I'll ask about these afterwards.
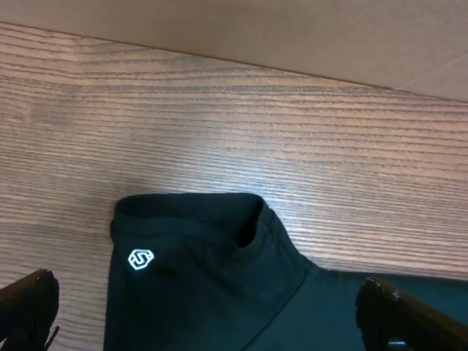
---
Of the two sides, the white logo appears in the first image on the left.
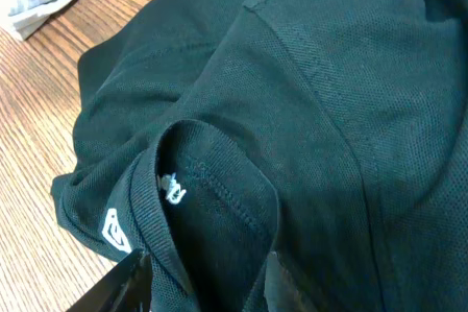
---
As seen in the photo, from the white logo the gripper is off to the right.
